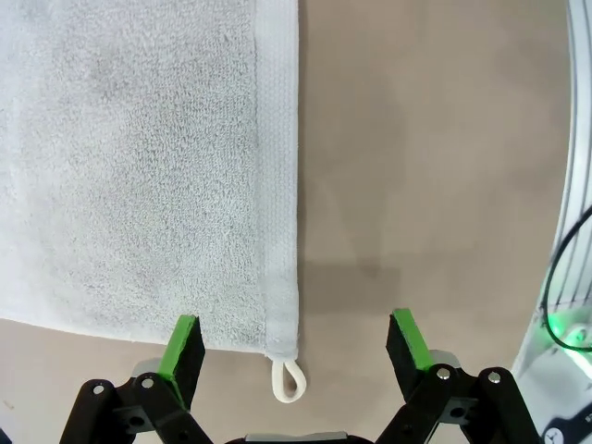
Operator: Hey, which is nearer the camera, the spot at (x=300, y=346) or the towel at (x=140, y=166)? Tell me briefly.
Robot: The towel at (x=140, y=166) is nearer.
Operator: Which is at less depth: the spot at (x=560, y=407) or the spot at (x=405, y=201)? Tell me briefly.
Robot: The spot at (x=405, y=201) is closer.
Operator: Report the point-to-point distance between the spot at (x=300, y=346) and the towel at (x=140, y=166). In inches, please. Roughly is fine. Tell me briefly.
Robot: They're about 5 inches apart.
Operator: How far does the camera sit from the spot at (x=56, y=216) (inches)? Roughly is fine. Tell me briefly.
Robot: Around 6 inches.
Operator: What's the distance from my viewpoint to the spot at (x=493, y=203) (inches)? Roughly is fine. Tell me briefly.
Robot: Maybe 6 inches.
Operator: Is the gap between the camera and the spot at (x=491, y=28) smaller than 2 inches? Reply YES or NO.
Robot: NO.
